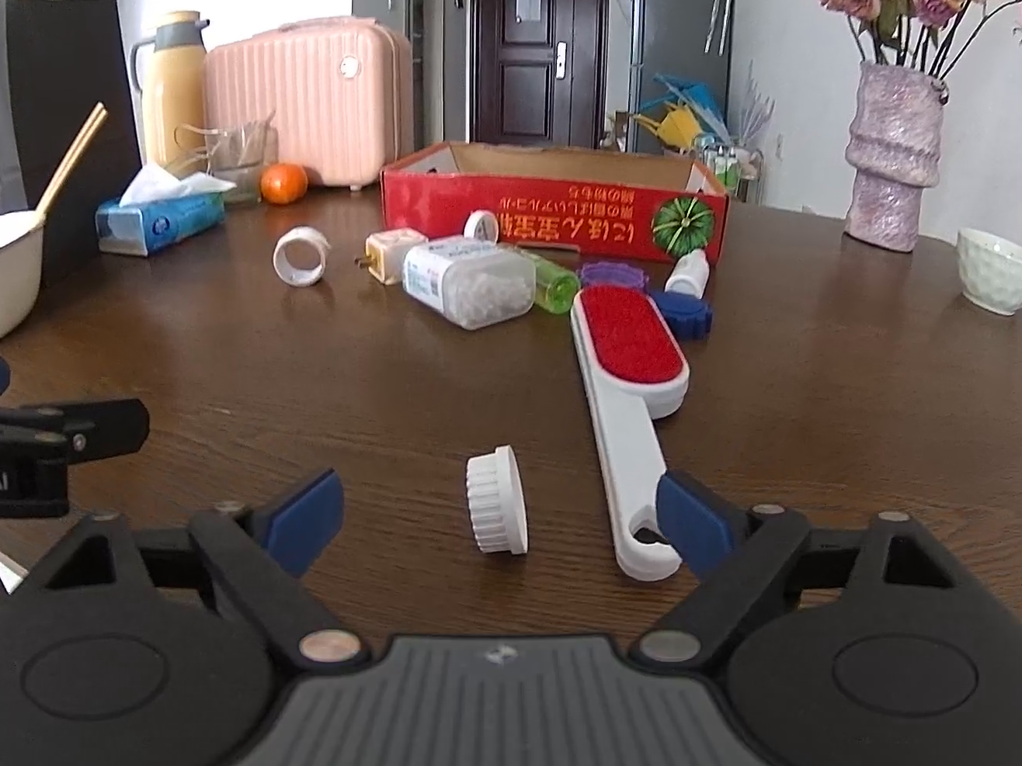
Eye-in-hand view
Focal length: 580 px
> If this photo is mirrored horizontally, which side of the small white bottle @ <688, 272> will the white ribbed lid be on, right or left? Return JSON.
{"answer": "right"}
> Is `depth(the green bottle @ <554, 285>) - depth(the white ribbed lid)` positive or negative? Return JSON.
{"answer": "positive"}
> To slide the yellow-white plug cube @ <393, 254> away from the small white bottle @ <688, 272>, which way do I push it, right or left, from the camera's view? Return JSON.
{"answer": "left"}
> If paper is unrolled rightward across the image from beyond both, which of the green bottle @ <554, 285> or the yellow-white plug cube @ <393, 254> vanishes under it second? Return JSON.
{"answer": "the green bottle"}
